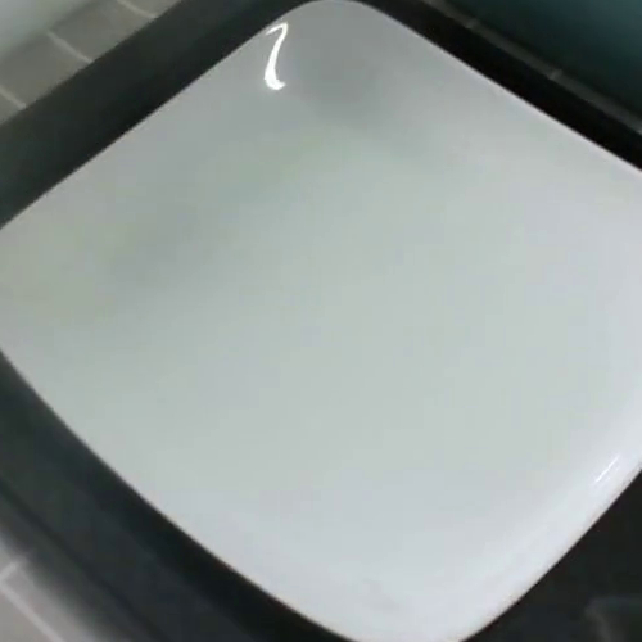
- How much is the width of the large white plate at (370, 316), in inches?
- About 9.7 inches across.
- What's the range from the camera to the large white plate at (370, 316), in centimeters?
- 45.7 centimeters, roughly.
